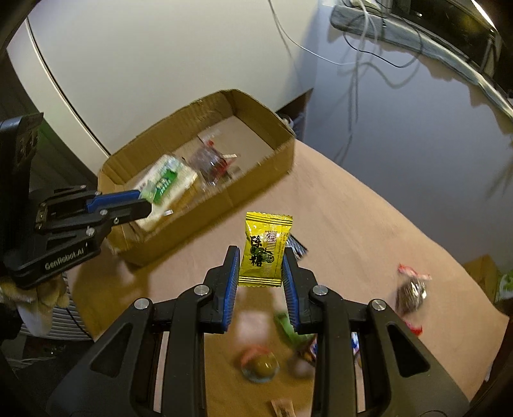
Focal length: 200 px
Measured end to end, the yellow candy packet is approximately 45 mm.
Comparing the brown table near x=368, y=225 and the red-and-dark wrapped sweet, the more distant object is the brown table.
The breadth of the yellow candy packet is about 23 mm.
The distance of the yellow candy packet near x=264, y=248 from the brown table is about 175 mm.
